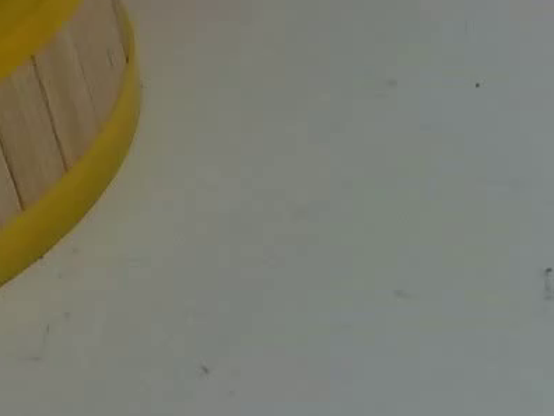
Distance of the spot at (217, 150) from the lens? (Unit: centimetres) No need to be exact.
38
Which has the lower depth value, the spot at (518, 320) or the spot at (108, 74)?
spot at (518, 320)
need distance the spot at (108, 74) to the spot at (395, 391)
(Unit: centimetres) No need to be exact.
13
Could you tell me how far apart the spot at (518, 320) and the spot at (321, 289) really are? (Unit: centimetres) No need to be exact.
5
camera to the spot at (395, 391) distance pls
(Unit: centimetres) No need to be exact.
30
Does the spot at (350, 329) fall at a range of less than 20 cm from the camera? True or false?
false
